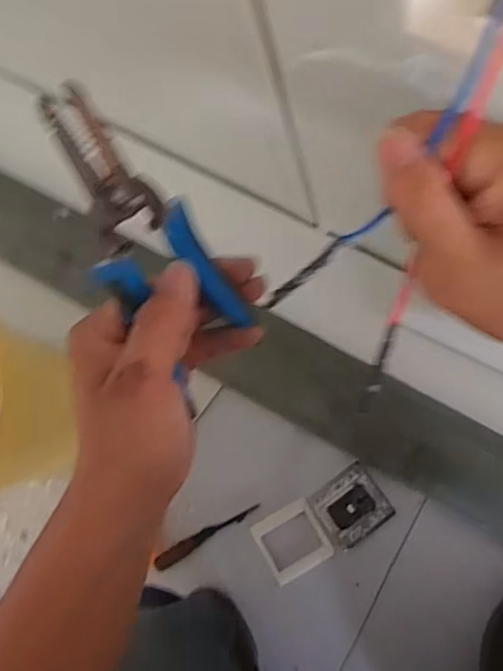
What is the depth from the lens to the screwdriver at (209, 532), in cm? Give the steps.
Edge pixels: (154, 568), (258, 504)
True size parallel to the image plane ≈ 16.2 cm
Size in the image = √((258 − 154)² + (568 − 504)²) = 122 px
Focal length ≈ 570 px
Distance = focal length × true size / size in the image = 570 × 16.2 / 122 = 75.7 cm
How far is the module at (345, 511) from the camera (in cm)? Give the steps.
Edge pixels: (323, 530), (379, 486)
True size parallel to the image plane ≈ 9.4 cm
Size in the image = √((379 − 323)² + (530 − 486)²) = 71 px
Distance = focal length × true size / size in the image = 570 × 9.4 / 71 = 75.5 cm
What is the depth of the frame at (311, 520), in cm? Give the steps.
Edge pixels: (275, 512), (309, 571)
True size parallel to the image plane ≈ 9.1 cm
Size in the image = √((309 − 275)² + (571 − 512)²) = 68 px
Distance = focal length × true size / size in the image = 570 × 9.1 / 68 = 76.3 cm
